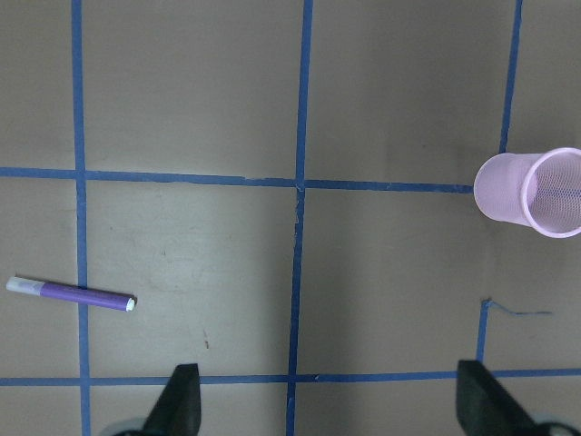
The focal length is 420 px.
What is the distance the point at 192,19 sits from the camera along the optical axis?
44.4cm

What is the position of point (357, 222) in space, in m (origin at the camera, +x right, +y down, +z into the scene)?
(0.076, 0.003, 0.496)

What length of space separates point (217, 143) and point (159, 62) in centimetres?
10.3

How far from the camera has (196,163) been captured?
0.466m

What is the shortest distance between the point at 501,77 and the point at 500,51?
30 mm

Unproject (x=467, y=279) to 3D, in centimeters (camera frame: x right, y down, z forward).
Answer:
(21.5, 7.4, 52.1)

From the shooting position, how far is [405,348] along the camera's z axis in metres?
0.525

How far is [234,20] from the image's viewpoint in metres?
0.449

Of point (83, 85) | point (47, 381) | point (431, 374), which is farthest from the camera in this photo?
point (431, 374)

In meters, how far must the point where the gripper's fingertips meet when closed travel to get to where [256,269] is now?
0.335

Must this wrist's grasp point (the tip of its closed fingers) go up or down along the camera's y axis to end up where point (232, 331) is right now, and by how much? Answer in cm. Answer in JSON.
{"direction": "down", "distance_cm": 7.4}

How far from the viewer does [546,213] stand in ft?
1.561

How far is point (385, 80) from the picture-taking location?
18.76 inches

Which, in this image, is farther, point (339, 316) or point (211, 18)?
point (339, 316)

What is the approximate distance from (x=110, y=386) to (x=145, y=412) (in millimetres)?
52

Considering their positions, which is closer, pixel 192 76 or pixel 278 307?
pixel 192 76

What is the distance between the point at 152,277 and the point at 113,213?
0.273 feet

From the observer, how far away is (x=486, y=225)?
51.4 cm

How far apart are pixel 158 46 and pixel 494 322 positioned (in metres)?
0.514

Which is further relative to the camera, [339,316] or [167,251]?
[339,316]

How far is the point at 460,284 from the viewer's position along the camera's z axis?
1.711 feet

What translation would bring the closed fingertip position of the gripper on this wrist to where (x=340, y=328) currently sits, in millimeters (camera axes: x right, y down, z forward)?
(46, 75, 352)

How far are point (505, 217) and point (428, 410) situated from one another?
267mm

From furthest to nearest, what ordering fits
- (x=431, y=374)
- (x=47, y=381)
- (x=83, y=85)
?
(x=431, y=374) → (x=47, y=381) → (x=83, y=85)

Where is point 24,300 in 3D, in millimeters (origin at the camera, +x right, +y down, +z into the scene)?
(-297, 89, 465)

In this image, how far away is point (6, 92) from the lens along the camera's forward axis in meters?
0.433

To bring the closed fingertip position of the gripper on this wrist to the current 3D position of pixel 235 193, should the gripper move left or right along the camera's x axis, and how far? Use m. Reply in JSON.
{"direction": "left", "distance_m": 0.077}
